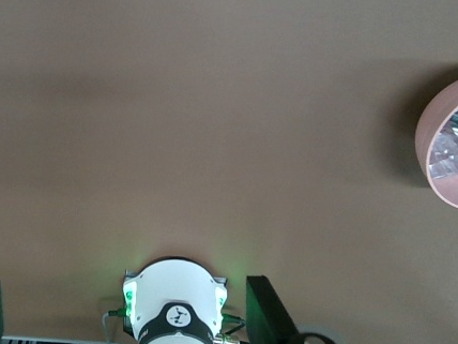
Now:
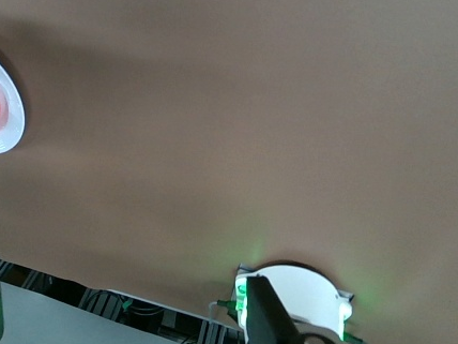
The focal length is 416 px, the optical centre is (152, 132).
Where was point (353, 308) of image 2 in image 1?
[228, 291]
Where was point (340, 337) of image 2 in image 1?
[221, 319]
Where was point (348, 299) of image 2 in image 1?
[223, 284]
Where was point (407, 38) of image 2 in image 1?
[212, 38]
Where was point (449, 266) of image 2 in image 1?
[290, 230]
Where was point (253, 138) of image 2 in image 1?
[114, 141]
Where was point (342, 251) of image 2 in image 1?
[208, 236]
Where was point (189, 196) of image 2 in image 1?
[68, 209]
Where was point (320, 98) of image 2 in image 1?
[160, 95]
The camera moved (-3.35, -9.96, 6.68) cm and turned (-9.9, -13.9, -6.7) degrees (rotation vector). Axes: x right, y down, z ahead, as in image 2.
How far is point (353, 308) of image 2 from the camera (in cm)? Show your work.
Same point in image 1: (228, 291)
Lens distortion: small
With the camera's turn undone = (228, 291) rotated by (9.9, 13.9, 6.7) degrees = (316, 235)
Shift in y = 235 - 308 = -73 px
Pixels from centre = 235 - 132 = 103 px
Depth = (focal length * move down - pixels from centre * move ahead) / shift = (416 * (-9.96) - 103 * 6.68) / (-73) = (-4143.36 - 688.04) / (-73) = -4831.4 / (-73) = 66.2 cm
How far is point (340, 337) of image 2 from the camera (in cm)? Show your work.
Same point in image 1: (221, 319)
Lens distortion: small
With the camera's turn undone = (221, 319) rotated by (9.9, 13.9, 6.7) degrees = (304, 259)
Shift in y = 259 - 337 = -78 px
Pixels from centre = 259 - 132 = 127 px
Depth = (focal length * move down - pixels from centre * move ahead) / shift = (416 * (-9.96) - 127 * 6.68) / (-78) = (-4143.36 - 848.36) / (-78) = -4991.72 / (-78) = 64.0 cm
